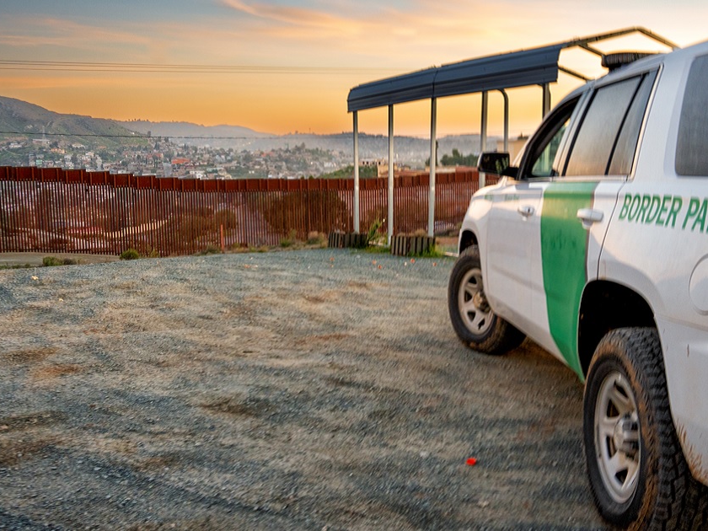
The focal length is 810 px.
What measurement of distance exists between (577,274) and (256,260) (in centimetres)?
1150

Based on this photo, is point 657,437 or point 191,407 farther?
point 191,407

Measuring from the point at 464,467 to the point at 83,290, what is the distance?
24.6ft

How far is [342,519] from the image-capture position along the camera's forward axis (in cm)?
359

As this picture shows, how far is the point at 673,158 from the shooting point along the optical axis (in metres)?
3.21

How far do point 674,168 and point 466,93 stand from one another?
10928 millimetres

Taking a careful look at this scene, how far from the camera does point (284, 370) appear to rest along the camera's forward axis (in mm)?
6300

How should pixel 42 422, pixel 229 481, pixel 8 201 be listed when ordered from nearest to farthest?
pixel 229 481, pixel 42 422, pixel 8 201

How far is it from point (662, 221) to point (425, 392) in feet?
9.31

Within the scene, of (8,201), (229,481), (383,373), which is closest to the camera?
(229,481)

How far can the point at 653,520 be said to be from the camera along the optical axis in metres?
2.94

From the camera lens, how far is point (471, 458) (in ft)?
14.1

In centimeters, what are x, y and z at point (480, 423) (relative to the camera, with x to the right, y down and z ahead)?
(77, 97, 491)

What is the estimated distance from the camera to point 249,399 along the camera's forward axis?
551cm

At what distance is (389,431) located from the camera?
4796 millimetres

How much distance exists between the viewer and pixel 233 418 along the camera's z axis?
5.11 metres

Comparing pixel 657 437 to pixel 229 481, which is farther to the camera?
pixel 229 481

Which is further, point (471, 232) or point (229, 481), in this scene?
point (471, 232)

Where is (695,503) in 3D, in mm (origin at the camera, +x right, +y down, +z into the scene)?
(1241, 865, 2884)

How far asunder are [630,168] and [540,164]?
59.8 inches

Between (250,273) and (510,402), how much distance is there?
7.67 meters

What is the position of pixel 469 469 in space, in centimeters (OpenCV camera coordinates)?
(60, 106, 417)

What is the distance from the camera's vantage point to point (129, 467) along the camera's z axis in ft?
14.0
